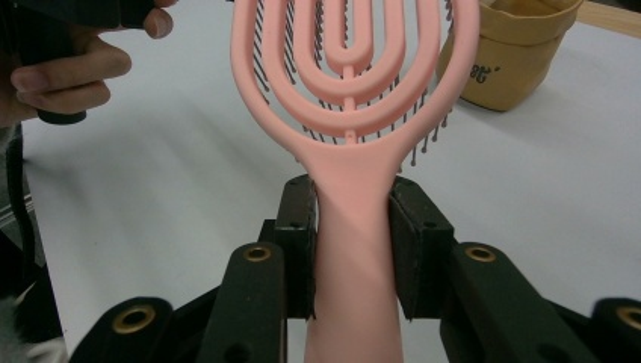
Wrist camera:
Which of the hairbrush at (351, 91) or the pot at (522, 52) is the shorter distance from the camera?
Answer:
The hairbrush.
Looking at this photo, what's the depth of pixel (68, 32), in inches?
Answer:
7.8 inches.
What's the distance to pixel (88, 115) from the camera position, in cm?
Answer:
32.9 centimetres.
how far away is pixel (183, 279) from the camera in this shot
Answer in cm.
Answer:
20.5 centimetres.
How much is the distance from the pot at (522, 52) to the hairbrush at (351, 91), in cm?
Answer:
19.3 centimetres.
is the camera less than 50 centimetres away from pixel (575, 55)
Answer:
Yep.
